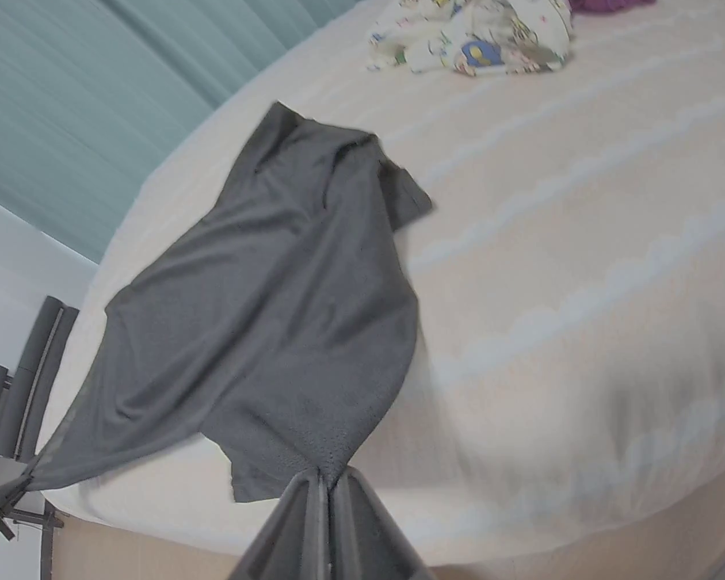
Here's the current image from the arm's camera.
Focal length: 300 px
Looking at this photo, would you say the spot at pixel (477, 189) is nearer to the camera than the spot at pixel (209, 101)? yes
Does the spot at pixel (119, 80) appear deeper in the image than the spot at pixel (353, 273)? yes
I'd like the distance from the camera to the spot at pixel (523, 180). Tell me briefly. The camera sees the spot at pixel (523, 180) at a depth of 19.1 centimetres.
